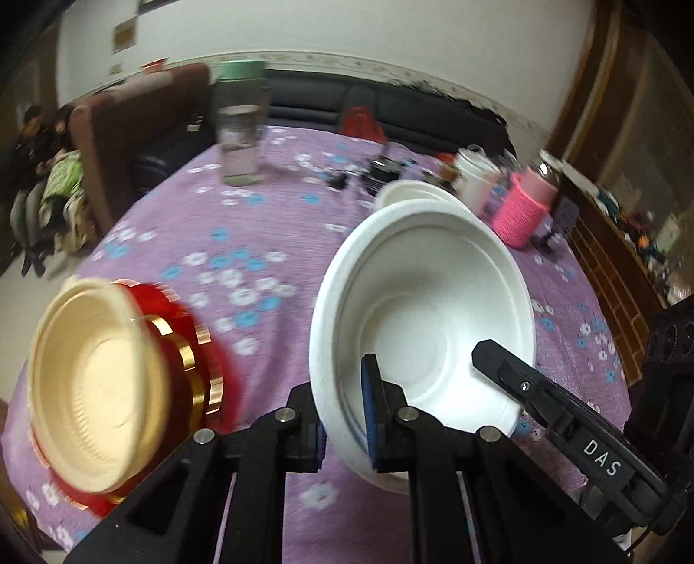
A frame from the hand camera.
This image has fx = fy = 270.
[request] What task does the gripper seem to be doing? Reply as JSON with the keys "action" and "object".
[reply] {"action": "holding or moving", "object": "white bowl"}
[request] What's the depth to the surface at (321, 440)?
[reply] 7.3 cm.
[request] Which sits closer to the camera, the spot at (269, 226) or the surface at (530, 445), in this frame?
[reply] The surface at (530, 445).
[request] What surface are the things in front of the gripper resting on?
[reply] They are on a table with a purple cover patterned with white and blue flowers.
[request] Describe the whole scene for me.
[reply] A black gripper is at a white bowl above a table with a purple flowered cover. A cream bowl sits with red, gold-trimmed items on the left, and a clear container with a green lid, a pink container and other items stand farther back. Behind the table are dark sofas, and people are sitting at the far left.
